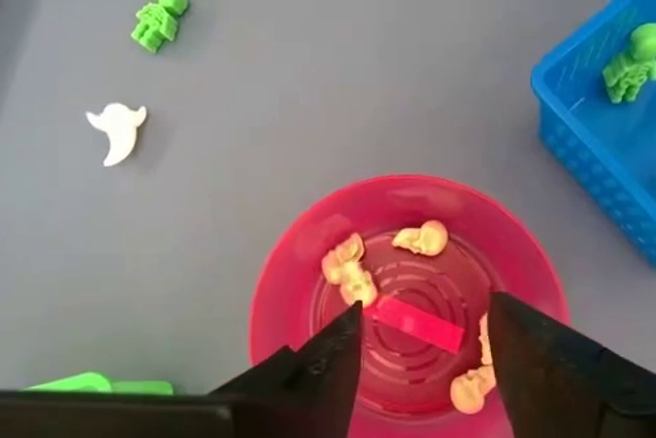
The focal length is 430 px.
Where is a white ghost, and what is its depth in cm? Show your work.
Pixel: (118, 122)
Opposite edges: (113, 104), (130, 152)
Span in the image = sqrt((130 - 113)**2 + (152 - 104)**2) = 51 px
Real span ~ 2.6 cm
Depth = focal length * real span / span in the image = 430 * 2.6 / 51 = 21.9 cm
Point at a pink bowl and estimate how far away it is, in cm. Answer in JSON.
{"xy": [413, 434], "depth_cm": 18.3}
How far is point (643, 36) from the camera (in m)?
0.166
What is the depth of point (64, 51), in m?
0.234
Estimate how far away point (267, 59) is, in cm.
22.1
